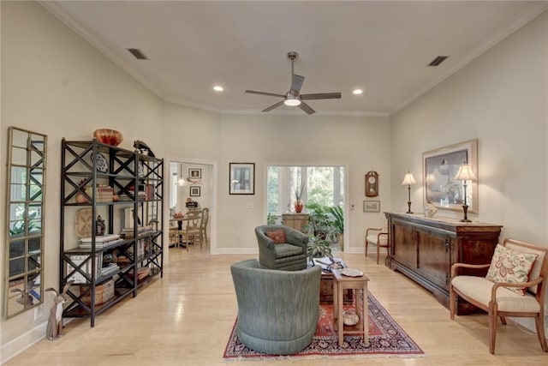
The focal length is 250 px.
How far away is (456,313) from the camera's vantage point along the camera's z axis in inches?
117

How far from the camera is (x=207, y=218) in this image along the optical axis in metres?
7.21

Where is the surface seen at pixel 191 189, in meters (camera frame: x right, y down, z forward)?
(-2.78, 0.20, 8.26)

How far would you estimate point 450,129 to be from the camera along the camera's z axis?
3873 mm

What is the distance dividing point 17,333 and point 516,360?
4537 millimetres

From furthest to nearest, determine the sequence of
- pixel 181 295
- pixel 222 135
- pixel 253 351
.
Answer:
pixel 222 135
pixel 181 295
pixel 253 351

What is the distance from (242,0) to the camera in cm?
241

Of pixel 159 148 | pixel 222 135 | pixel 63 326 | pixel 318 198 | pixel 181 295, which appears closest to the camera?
pixel 63 326

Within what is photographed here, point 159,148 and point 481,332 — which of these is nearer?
point 481,332

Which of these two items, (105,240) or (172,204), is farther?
(172,204)

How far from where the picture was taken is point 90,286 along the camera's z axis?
108 inches

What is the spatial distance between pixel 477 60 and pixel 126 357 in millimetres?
5337

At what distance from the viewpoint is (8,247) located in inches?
84.4

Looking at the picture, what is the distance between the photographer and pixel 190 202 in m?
7.88

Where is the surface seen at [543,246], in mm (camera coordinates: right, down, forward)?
(2750, 647, 2506)

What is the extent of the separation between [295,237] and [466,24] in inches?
141

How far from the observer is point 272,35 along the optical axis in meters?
2.96

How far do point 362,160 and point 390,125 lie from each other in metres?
1.08

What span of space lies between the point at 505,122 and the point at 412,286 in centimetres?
261

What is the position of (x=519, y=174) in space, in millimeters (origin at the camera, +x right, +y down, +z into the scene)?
(2745, -96, 2746)

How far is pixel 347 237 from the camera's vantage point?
593 centimetres

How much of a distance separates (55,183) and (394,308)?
4.26m

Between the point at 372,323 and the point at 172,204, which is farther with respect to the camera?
the point at 172,204
